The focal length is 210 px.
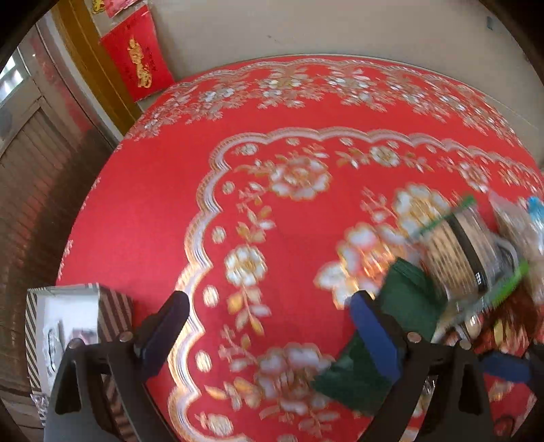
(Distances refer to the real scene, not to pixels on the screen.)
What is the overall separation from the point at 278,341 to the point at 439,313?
0.104 meters

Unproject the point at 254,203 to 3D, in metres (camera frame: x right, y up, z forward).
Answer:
(-0.011, 0.023, 0.159)

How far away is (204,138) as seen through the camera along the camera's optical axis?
0.213 meters

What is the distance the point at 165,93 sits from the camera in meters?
0.345

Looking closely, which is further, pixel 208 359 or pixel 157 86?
pixel 157 86

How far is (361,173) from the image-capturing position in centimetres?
15.6

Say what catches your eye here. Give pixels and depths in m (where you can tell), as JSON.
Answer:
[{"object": "dark green packet", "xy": [405, 306], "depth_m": 0.101}, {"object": "clear bag", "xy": [517, 224]}, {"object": "striped box", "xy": [78, 326]}, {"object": "red flowered tablecloth", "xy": [272, 102], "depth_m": 0.228}]

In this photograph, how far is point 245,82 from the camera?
278 millimetres

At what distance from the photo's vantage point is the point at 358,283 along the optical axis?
11.9cm

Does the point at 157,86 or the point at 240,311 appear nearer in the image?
the point at 240,311

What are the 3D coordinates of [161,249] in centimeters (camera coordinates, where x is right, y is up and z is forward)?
(-8.8, -1.3, 15.5)

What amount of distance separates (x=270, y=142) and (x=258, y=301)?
0.475ft

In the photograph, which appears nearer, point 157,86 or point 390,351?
point 390,351

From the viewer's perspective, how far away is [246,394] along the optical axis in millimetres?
98

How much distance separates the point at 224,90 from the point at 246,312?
0.325 m

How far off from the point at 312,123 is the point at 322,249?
0.465ft

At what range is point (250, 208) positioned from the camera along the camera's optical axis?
15.7 cm

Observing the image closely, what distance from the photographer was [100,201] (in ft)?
0.683
